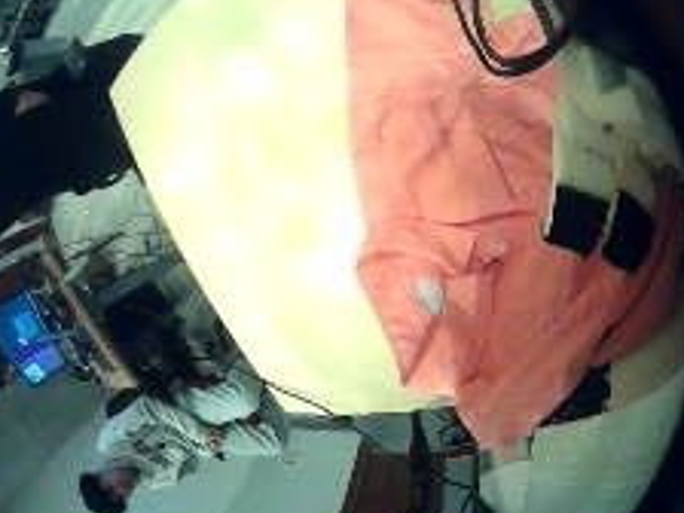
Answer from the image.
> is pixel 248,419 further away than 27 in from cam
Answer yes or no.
yes
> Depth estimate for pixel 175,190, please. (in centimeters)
Its depth is about 28.5 cm.
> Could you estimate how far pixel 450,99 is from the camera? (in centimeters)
I'd estimate 17.4 cm.
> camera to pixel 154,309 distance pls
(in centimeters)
Estimated at 149.9 cm.
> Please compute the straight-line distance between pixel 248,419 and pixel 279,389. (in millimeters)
935 mm
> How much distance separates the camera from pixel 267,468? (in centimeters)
About 127.1 cm.
